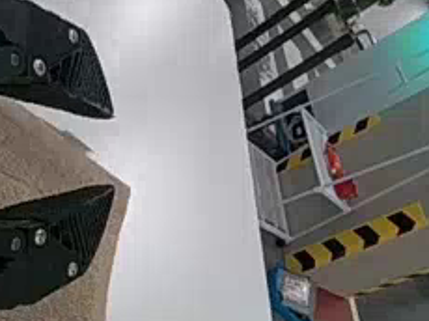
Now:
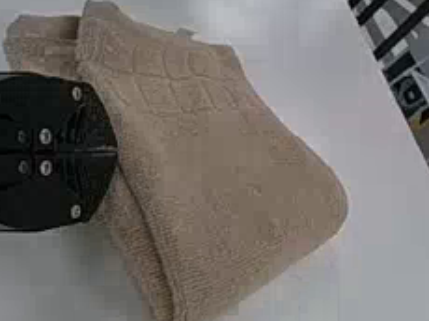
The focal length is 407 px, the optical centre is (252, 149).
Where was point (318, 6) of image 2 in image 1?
[193, 17]
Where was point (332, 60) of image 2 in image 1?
[187, 78]
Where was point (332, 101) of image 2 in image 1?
[166, 123]
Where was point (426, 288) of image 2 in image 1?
out of view
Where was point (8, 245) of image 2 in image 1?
out of view
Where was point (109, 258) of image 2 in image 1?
out of view
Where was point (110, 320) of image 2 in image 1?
out of view
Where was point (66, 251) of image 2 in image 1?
out of view
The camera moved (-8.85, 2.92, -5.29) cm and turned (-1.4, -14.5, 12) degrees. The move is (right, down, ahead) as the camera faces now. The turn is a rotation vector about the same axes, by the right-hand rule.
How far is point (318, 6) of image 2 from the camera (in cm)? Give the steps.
In image 1: (193, 17)
Lens distortion: small
Without the rotation = (193, 17) rotated by (1.4, 14.5, -12) degrees = (269, 12)
Parallax in x = 269 − 318 = -49 px
Pixels from centre = 269 − 252 = 17 px
Depth = (focal length × move right − pixels from centre × move ahead) ÷ parallax = (407 × (-8.85) − 17 × (-5.29)) ÷ (-49) = (-3601.95 − (-89.93)) ÷ (-49) = -3512.02 ÷ (-49) = 71.7 cm
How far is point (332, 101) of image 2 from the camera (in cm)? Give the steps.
In image 1: (166, 123)
Lens distortion: small
Without the rotation = (166, 123) rotated by (1.4, 14.5, -12) degrees = (265, 121)
Parallax in x = 265 − 332 = -67 px
Pixels from centre = 265 − 252 = 13 px
Depth = (focal length × move right − pixels from centre × move ahead) ÷ parallax = (407 × (-8.85) − 13 × (-5.29)) ÷ (-67) = (-3601.95 − (-68.77)) ÷ (-67) = -3533.18 ÷ (-67) = 52.7 cm
